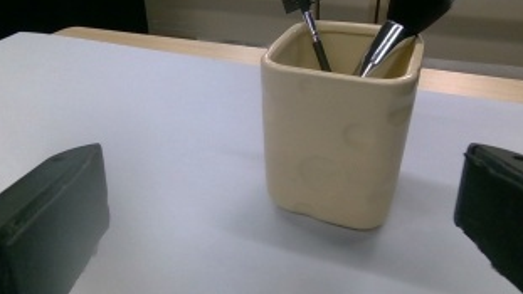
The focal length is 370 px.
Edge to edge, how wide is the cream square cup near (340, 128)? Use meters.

It measures about 0.077 meters.

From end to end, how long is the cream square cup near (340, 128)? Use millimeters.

It's 127 millimeters long.

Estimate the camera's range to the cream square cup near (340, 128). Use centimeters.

18.9 centimeters or so.

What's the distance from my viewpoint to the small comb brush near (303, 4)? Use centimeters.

About 23.8 centimeters from the camera.

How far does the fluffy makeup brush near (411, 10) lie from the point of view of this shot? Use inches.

7.9 inches from the camera.

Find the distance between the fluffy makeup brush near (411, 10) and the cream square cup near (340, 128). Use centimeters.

approx 7.8 centimeters

